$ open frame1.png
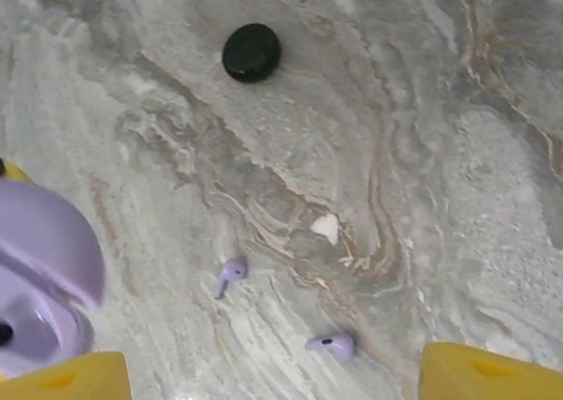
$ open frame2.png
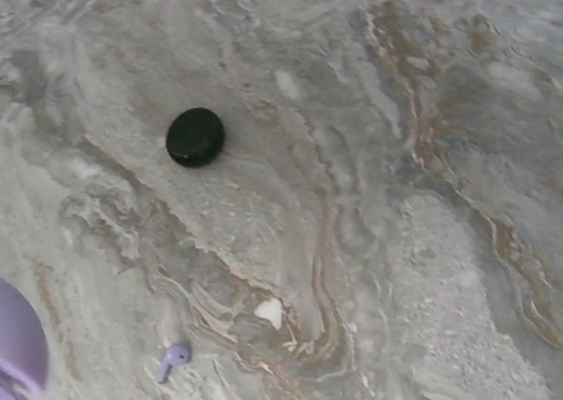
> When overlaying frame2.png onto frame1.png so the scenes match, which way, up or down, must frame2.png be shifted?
Up
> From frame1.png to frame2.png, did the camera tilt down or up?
Up
